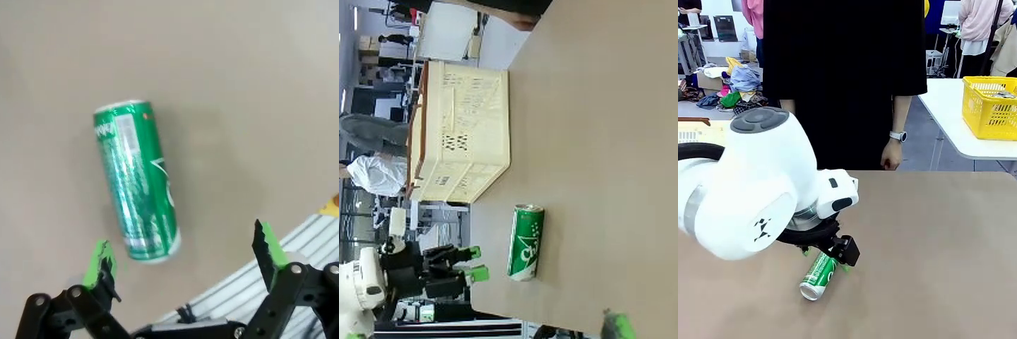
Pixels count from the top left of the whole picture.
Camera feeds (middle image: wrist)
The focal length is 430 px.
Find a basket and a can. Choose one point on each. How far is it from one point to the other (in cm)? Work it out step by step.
Basket: pixel (465, 132), depth: about 94.1 cm
Can: pixel (525, 242), depth: about 77.4 cm
Offset across the image: about 26.2 cm
Depth offset = 94.1 - 77.4 = 16.7 cm
Total distance = sqrt(offset across the image^2 + depth offset^2) = sqrt(26.2^2 + 16.7^2) = 31.1 cm
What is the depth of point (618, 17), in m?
0.528
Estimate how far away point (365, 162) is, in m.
4.088
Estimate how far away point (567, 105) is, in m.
0.685
